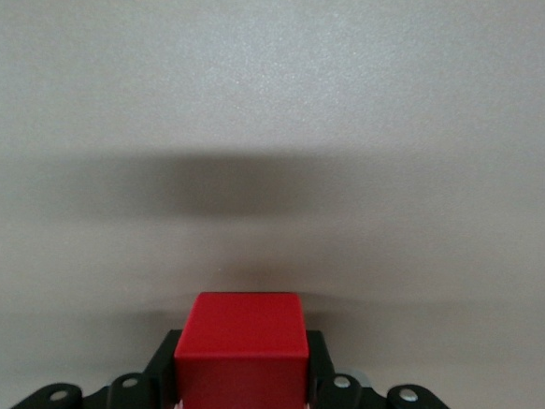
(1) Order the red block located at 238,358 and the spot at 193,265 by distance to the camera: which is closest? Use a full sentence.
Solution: Of the red block located at 238,358 and the spot at 193,265, the lower depth value goes to the red block located at 238,358.
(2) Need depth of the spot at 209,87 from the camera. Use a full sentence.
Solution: The estimated depth of the spot at 209,87 from the camera is 15 cm.
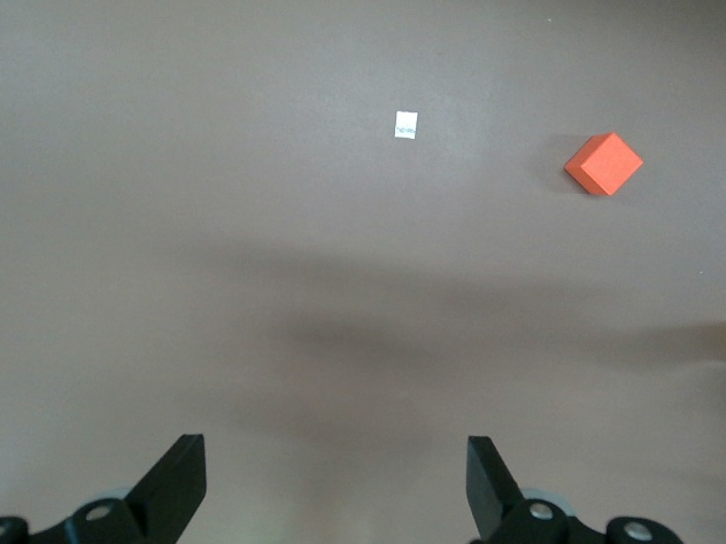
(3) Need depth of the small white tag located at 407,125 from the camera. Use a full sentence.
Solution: The estimated depth of the small white tag located at 407,125 from the camera is 53 cm.
